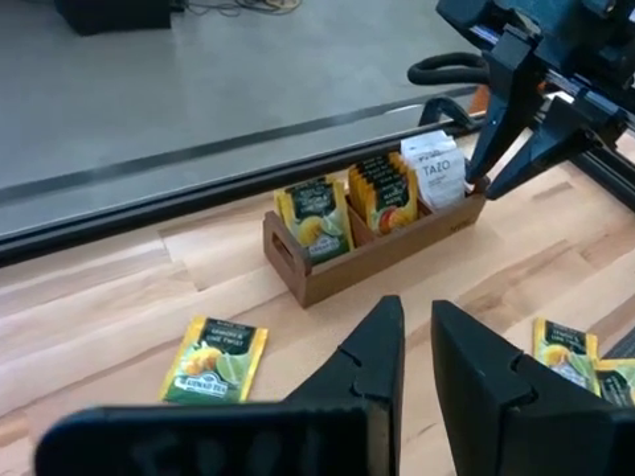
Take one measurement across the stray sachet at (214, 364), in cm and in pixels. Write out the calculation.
Physical span ≈ 6.5 cm
Endpoints: (177, 352), (252, 377)
Span in pixels = √((252 − 177)² + (377 − 352)²) = 79 px
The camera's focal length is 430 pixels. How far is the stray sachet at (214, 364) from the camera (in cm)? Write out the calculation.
Distance = focal length × physical span / span in pixels = 430 × 6.5 / 79 = 35.4 cm
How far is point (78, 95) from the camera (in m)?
1.828
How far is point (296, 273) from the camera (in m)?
0.382
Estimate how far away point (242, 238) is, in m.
0.441
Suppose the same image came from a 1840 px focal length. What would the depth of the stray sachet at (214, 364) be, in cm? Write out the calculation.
Distance = focal length × physical span / span in pixels = 1840 × 6.5 / 79 = 151.4 cm
